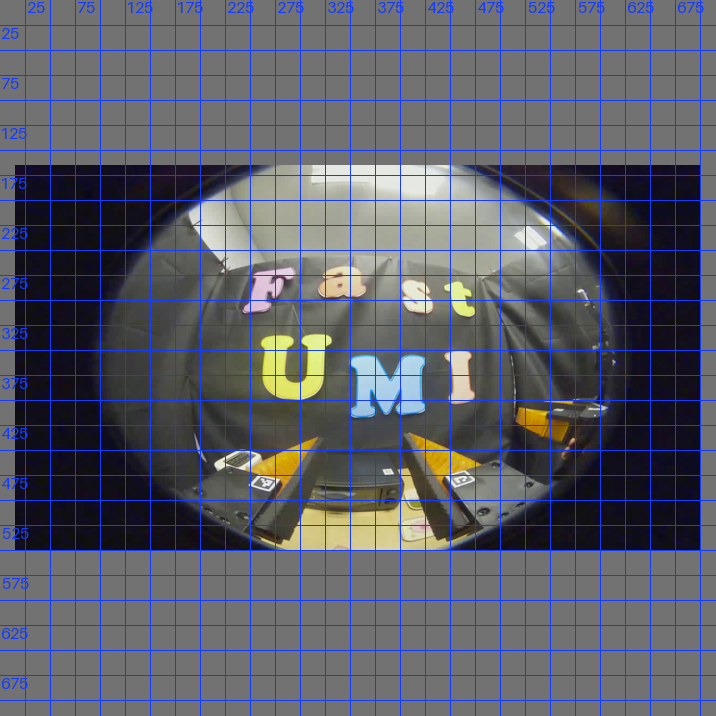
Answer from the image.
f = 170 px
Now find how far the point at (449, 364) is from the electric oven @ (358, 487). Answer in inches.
29.2 inches
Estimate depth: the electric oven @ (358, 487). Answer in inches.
13.9 inches
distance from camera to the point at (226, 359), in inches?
27.3 inches
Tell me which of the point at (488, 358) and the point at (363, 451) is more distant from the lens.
the point at (488, 358)
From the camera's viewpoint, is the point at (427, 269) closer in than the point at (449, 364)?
no
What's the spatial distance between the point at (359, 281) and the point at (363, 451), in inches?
38.5 inches
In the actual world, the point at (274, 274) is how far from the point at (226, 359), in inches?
25.0 inches
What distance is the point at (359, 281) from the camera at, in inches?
33.7 inches
